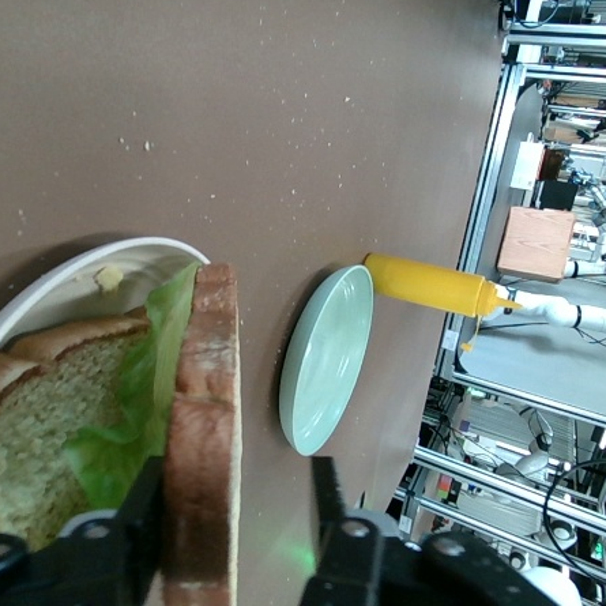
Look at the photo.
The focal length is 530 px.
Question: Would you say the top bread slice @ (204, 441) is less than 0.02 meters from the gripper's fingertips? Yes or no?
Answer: no

